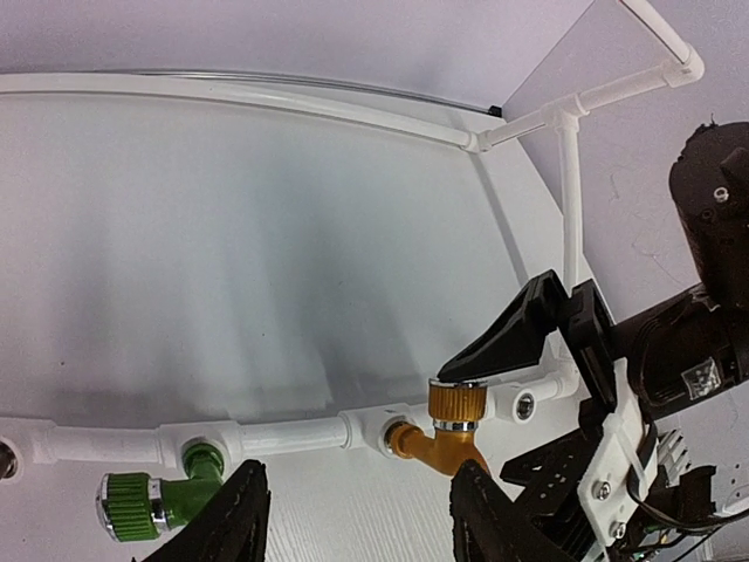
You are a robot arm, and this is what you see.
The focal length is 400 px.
[request] What distance is the gold faucet at (457, 403) from the robot's fingertips, in m? Leave out the unit.
[reply] 0.150
